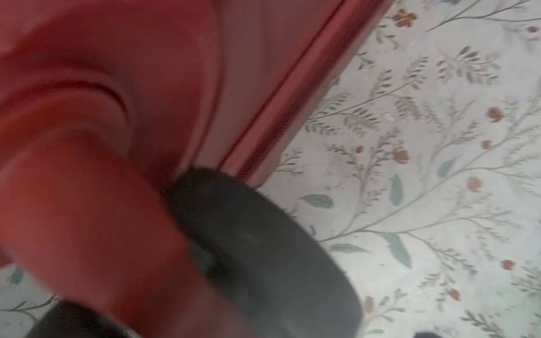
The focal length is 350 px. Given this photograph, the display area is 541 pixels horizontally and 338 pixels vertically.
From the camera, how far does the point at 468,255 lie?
0.262m

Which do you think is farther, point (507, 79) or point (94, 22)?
point (507, 79)

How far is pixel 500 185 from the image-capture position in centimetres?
26.9

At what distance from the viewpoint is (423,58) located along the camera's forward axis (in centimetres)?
28.8

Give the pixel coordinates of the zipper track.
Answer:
(326,46)

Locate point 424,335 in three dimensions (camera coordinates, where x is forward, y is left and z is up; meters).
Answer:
(0.093, -0.039, -0.040)

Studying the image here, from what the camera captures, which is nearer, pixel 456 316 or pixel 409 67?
pixel 456 316

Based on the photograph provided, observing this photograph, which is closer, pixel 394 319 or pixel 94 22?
pixel 94 22

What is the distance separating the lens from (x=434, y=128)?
278mm

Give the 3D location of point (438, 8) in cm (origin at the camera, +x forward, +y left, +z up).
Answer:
(29.4, -14.1, 12.8)

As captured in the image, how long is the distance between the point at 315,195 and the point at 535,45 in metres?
0.211

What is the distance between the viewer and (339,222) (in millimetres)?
269

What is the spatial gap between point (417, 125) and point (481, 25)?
0.099m

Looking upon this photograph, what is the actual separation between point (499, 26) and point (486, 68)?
0.123ft

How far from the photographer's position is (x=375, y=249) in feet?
0.872

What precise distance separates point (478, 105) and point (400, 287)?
0.483 ft

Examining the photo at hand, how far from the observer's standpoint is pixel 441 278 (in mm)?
261

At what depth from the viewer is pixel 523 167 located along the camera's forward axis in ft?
0.888
